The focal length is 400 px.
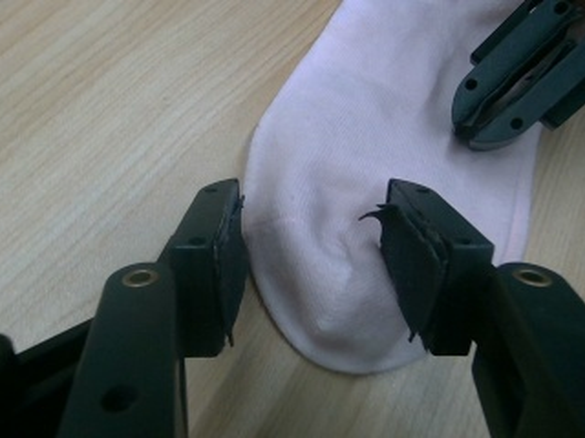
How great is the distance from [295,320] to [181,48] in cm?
10.2

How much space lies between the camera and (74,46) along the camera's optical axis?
0.132 m

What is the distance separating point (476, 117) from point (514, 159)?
0.026m

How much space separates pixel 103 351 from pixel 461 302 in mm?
58

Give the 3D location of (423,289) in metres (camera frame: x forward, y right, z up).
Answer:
(0.075, 0.025, -0.013)

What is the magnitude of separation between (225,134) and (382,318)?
0.073 metres

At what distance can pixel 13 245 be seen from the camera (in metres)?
0.102

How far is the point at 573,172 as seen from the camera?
138 mm

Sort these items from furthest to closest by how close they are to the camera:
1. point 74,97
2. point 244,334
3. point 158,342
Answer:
point 74,97, point 244,334, point 158,342

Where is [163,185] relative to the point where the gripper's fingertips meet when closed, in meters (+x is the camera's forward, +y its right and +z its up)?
(0.003, -0.045, 0.012)

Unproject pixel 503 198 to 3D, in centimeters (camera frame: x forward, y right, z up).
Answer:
(12.8, 6.7, 0.7)

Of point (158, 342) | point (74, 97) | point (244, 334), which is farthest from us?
point (74, 97)

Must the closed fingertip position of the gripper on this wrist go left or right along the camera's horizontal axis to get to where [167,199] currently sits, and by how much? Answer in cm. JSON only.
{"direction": "left", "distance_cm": 4.4}

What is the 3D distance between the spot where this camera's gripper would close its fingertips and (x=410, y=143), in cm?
3.6

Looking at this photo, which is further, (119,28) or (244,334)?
(119,28)

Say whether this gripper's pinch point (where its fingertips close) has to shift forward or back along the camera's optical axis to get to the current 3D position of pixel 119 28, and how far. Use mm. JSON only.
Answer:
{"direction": "forward", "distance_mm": 27}

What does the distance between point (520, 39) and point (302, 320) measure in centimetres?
9.7

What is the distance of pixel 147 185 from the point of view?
0.374 feet

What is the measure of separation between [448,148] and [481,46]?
31 millimetres

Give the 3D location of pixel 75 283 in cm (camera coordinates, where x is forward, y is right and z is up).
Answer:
(10.0, -5.5, -1.7)

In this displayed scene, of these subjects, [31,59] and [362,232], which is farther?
[31,59]

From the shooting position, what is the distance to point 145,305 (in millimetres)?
60

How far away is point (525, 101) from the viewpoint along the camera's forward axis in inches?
4.32

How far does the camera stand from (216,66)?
0.137 meters

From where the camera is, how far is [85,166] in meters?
0.114

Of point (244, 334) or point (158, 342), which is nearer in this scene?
point (158, 342)

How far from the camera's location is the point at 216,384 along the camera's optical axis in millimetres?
94
